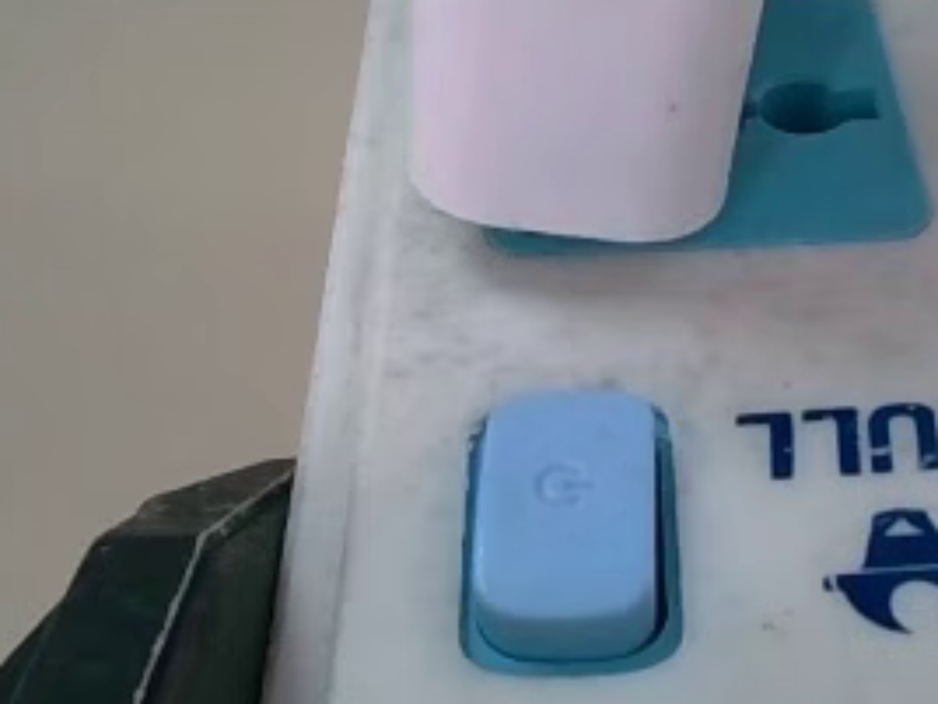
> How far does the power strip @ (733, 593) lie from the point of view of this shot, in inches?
I'd estimate 3.1 inches.
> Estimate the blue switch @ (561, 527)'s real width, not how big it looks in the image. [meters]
0.012 meters or so.
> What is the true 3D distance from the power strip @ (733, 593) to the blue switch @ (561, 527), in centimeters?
They're about 1.1 centimeters apart.
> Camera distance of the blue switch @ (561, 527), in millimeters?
Looks like 79 millimeters.
